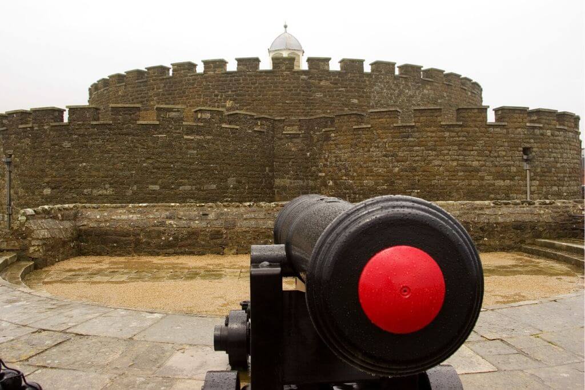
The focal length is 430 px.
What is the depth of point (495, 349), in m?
3.28
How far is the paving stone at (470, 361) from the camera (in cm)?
301.2
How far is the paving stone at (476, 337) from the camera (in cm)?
348.2
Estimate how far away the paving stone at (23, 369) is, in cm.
282.2
